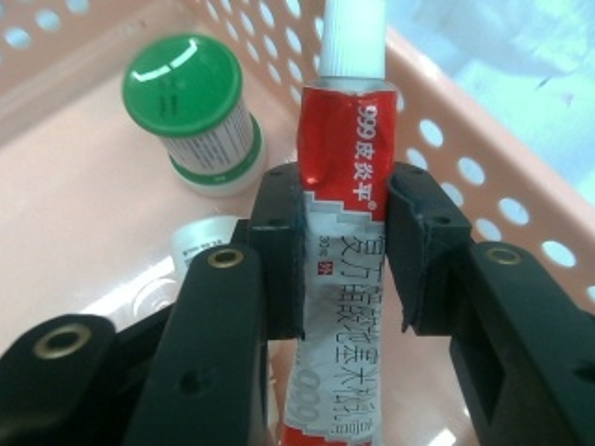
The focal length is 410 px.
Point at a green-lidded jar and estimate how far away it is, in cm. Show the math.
Location: (183, 78)
Endpoints: (163, 144), (243, 79)
Apparent span = sqrt((243 - 163)^2 + (144 - 79)^2) = 103 px
Physical span ≈ 3.4 cm
Distance from the camera = focal length * physical span / apparent span = 410 * 3.4 / 103 = 13.5 cm
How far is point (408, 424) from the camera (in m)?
0.152
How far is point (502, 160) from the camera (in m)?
0.096
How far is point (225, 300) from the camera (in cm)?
6.6
